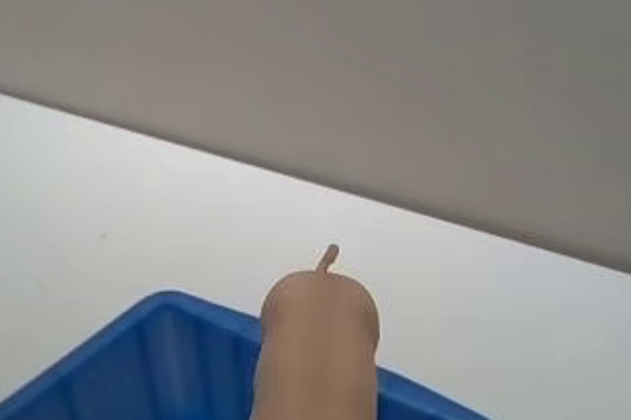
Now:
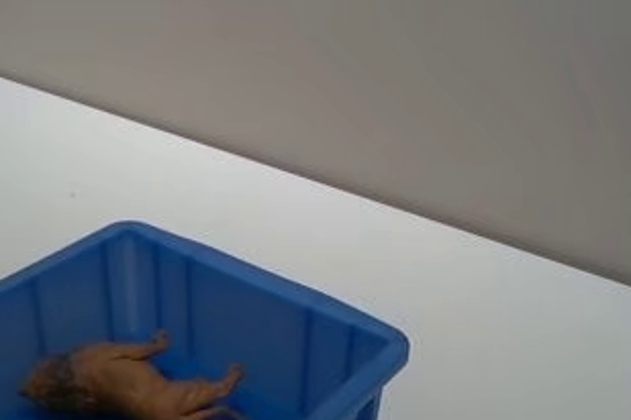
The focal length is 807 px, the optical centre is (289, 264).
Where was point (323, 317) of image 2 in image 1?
[400, 405]
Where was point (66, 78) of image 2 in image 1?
[86, 98]
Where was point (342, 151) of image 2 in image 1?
[392, 166]
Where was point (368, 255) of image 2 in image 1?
[432, 289]
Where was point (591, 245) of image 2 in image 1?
out of view
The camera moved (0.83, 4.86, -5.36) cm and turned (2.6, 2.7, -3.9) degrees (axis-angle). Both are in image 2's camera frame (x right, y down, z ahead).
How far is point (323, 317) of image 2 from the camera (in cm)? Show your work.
Match in image 1: (400, 405)
Lens distortion: small
Without the rotation = (400, 405) rotated by (-2.6, -2.7, 3.9) degrees = (351, 448)
Shift in y = 448 - 317 = 131 px
Pixels from centre = 448 - 264 = 184 px
Depth = (focal length * move down - pixels from centre * move ahead) / shift = (807 * 4.86 - 184 * (-5.36)) / 131 = (3922.02 - (-986.24)) / 131 = 4908.26 / 131 = 37.5 cm
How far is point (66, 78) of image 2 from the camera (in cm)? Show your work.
Match in image 1: (86, 98)
Lens distortion: small
Without the rotation = (86, 98) rotated by (-2.6, -2.7, 3.9) degrees = (58, 119)
Shift in y = 119 - 78 = 41 px
Pixels from centre = 119 - 264 = -145 px
Depth = (focal length * move down - pixels from centre * move ahead) / shift = (807 * 4.86 - (-145) * (-5.36)) / 41 = (3922.02 - 777.2) / 41 = 3144.82 / 41 = 76.7 cm
